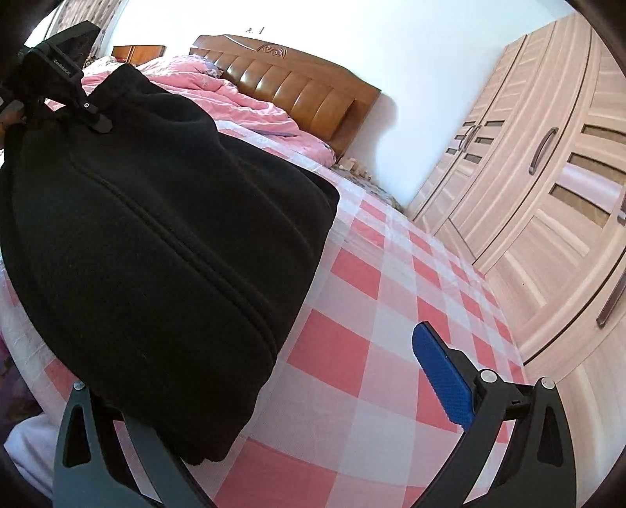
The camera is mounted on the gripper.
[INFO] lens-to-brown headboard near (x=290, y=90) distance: 4.6 ft.
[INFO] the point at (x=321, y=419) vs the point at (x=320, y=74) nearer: The point at (x=321, y=419).
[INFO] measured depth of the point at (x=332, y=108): 4.6 ft.
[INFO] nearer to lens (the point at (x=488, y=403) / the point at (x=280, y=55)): The point at (x=488, y=403).
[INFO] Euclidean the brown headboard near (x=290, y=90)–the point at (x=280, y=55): 1.2 ft.
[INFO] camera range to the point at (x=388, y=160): 5.3 ft.
